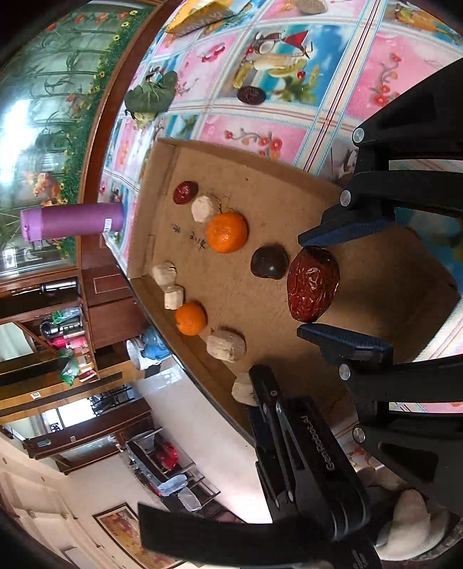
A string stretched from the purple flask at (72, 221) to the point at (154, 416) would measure 147 in.
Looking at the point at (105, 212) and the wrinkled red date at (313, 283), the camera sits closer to the wrinkled red date at (313, 283).
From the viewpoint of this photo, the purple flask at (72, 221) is 11 in away.
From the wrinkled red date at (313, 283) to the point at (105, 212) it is 16 in.
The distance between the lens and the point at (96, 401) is 120 in.
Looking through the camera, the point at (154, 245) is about 11 in away.
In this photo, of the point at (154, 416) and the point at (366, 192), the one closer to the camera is the point at (366, 192).
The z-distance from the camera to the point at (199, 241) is 9 in.
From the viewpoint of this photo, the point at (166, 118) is 9 in away.
